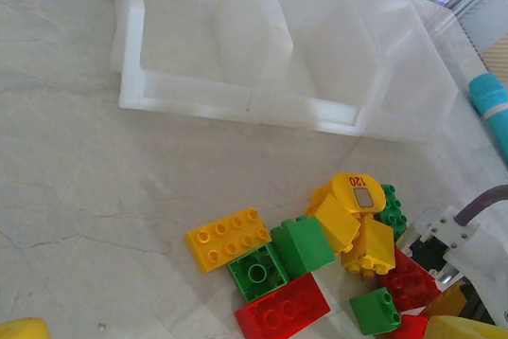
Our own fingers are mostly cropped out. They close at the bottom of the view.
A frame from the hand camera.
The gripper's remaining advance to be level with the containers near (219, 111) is 23.3 centimeters.
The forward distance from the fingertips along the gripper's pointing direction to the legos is 16.5 centimeters.
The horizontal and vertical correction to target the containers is 1.1 centimeters left and 0.3 centimeters up.
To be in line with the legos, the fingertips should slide 5.3 centimeters right.
